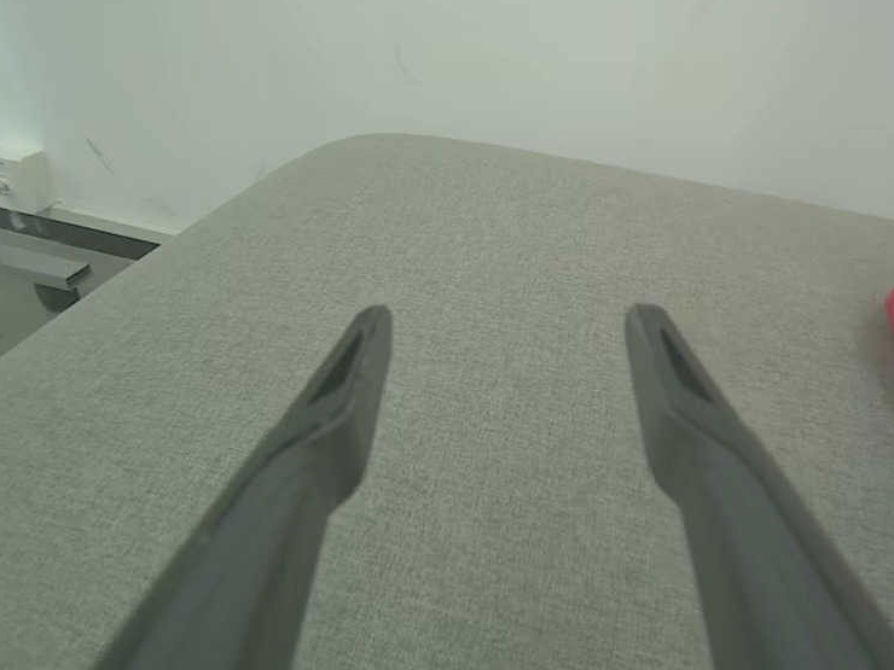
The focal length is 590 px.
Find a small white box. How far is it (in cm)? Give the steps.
Location: (13, 164)
Edges: (6, 140), (25, 211)
Apparent span = √((25 - 6)² + (211 - 140)²) = 73 px
Real span ≈ 10.3 cm
Distance from the camera = focal length · real span / apparent span = 590 · 10.3 / 73 = 83.2 cm
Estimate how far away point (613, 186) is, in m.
0.456
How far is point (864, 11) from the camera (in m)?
0.545
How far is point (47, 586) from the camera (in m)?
0.189
